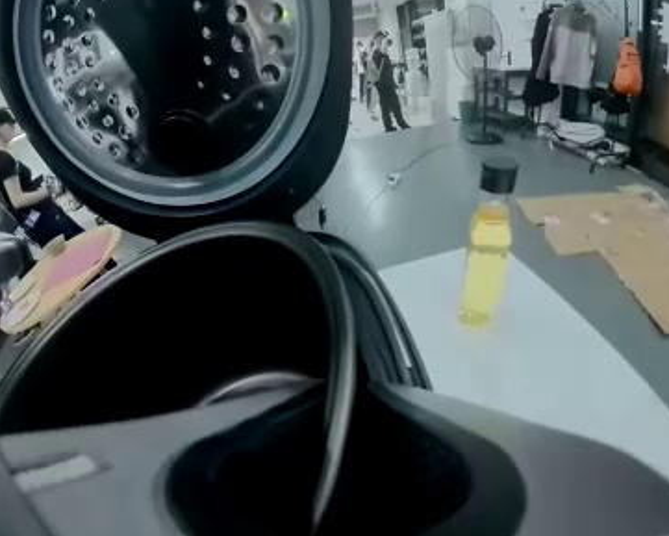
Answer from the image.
> Less than 0.4m between the lens and point x=601, y=286?
no
> Point x=406, y=123 vs point x=338, y=32, which is nearer the lens? Reply in plain English.
Point x=338, y=32, by the look of it.
> In this image, which is closer: point x=555, y=45 or point x=590, y=425? Reply in plain English.
Point x=590, y=425 is in front.
> Estimate how far from the lens point x=553, y=52 is. Reply in plain English.
Looks like 1.73m.
> What is the distance between the camera and point x=549, y=71? Reply in plain English.
Depth: 1.88m.
